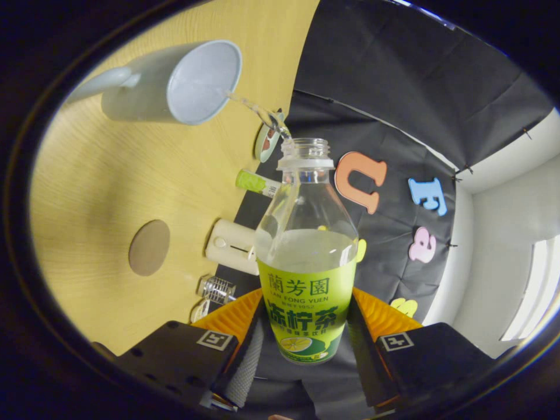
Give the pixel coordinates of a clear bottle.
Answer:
[305, 244]

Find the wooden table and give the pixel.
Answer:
(94,175)

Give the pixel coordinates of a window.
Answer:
(538, 279)

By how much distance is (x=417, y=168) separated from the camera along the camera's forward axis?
0.905 m

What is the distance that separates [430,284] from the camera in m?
0.824

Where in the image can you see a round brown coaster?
(149, 248)

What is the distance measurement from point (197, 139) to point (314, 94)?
0.849 m

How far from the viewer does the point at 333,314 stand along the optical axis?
0.096 meters

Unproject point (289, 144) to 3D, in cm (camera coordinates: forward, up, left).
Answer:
(10.2, 4.3, -0.4)

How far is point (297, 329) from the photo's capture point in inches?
3.84

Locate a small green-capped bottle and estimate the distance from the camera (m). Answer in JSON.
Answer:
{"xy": [255, 182], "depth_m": 0.568}

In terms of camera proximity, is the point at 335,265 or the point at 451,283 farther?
the point at 451,283

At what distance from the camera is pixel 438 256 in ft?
2.803

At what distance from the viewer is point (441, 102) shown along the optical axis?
545mm

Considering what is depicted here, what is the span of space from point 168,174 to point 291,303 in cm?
30.8

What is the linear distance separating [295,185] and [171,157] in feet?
0.903

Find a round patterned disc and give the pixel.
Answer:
(265,143)

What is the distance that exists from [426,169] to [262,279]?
129.3 cm

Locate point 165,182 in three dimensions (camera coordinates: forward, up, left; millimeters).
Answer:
(282, 56, 205)

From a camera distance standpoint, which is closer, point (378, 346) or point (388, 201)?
point (378, 346)

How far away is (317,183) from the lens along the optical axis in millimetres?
101

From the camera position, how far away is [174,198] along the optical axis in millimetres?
328

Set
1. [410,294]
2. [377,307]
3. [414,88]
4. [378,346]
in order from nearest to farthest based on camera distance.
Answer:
[378,346] → [377,307] → [414,88] → [410,294]
